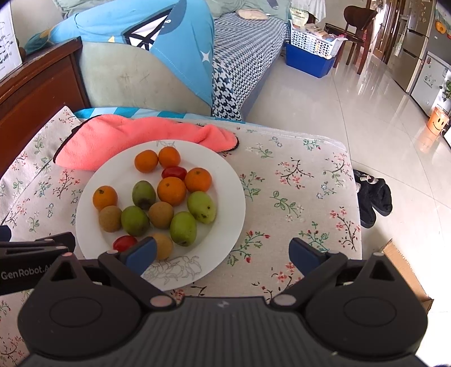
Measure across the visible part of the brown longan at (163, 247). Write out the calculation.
Actual size ~ 2.5 cm
Endpoints: (161, 233), (166, 259)
Apparent size = sqrt((166 - 161)**2 + (259 - 233)**2) = 26 px
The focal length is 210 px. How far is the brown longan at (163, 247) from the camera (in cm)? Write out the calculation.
Depth = focal length * actual size / apparent size = 210 * 2.5 / 26 = 20.2 cm
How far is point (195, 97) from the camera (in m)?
0.36
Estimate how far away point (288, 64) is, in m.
1.46
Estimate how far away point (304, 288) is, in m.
0.06
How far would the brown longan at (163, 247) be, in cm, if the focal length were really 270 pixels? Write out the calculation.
Depth = focal length * actual size / apparent size = 270 * 2.5 / 26 = 26.0 cm
